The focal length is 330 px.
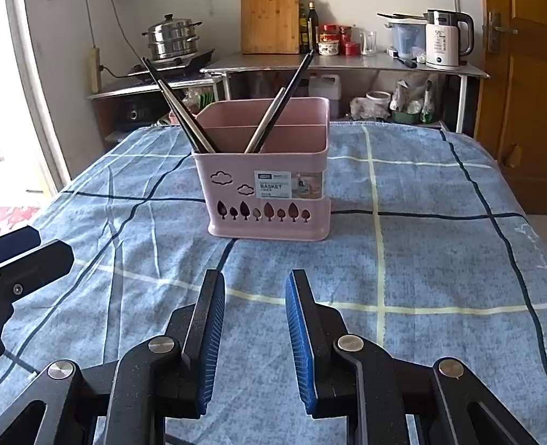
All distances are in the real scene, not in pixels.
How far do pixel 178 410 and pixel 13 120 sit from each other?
5.880 feet

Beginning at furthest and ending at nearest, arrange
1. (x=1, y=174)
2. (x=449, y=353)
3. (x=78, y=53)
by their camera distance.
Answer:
1. (x=1, y=174)
2. (x=78, y=53)
3. (x=449, y=353)

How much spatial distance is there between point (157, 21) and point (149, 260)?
1.790 m

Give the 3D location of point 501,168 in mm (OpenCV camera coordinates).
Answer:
(1131, -238, 1348)

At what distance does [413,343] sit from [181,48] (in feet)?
5.152

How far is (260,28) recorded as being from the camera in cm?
149.4

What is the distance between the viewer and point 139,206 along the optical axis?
0.461 m

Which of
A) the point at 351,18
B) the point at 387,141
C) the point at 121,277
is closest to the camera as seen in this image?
the point at 121,277

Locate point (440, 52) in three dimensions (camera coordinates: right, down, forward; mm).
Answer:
(659, -637, 1053)

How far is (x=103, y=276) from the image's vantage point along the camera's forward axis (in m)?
0.351

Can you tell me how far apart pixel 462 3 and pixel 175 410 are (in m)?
1.900

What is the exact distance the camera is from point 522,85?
3.567 ft

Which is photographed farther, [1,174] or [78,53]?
[1,174]

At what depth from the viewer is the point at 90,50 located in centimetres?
134.1

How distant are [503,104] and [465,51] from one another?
0.348 m

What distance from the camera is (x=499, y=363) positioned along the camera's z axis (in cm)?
22.0

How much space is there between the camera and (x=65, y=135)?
52.92 inches

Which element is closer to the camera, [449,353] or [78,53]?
[449,353]

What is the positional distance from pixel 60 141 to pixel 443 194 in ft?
5.188

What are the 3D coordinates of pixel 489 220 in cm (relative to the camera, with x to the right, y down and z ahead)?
(28.2, 0.3, 37.0)

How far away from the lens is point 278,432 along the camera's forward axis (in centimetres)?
20.9

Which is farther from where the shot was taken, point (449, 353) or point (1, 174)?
point (1, 174)

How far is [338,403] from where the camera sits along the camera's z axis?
0.232 feet
